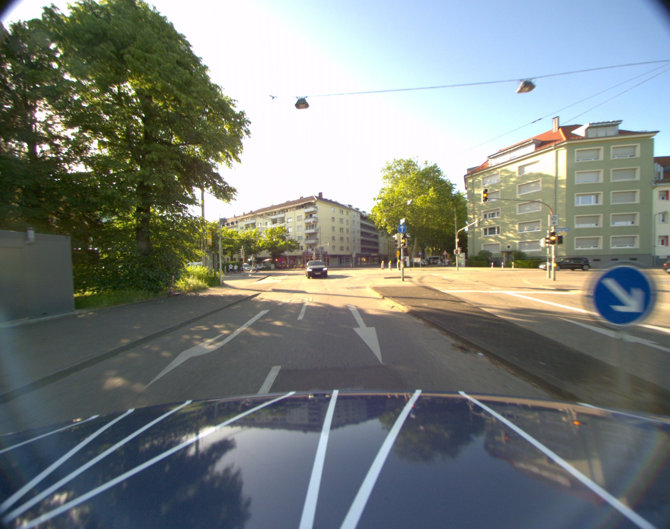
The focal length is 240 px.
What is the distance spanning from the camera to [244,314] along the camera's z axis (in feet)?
28.0

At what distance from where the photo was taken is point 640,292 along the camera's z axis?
7.52 ft

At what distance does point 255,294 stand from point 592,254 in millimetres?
42812

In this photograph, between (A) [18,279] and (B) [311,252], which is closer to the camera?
(A) [18,279]

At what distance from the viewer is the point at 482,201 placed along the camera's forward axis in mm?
42695

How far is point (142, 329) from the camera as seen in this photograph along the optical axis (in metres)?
6.39

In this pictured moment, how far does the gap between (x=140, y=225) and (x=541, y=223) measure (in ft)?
153

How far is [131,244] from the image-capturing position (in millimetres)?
12644

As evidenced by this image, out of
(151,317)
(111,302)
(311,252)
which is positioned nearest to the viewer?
(151,317)

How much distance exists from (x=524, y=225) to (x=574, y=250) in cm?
700

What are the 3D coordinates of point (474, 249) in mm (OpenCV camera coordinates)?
(25225, -2593, 44090)

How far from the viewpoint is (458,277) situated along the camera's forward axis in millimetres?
14925

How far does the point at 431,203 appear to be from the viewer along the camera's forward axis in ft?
133

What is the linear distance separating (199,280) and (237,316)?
31.7ft

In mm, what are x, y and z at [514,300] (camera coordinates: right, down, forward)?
(5684, 1133, 7701)

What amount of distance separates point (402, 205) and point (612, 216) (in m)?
27.8

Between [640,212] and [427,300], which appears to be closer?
[427,300]

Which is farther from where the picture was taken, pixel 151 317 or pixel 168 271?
pixel 168 271

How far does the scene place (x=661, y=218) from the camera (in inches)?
1228

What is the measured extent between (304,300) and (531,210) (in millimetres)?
40760

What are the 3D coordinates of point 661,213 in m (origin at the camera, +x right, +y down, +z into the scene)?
(42.20, -6.60, 31.47)

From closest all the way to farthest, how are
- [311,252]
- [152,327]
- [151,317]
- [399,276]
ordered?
[152,327] < [151,317] < [399,276] < [311,252]

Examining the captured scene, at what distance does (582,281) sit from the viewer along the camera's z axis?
1190 centimetres
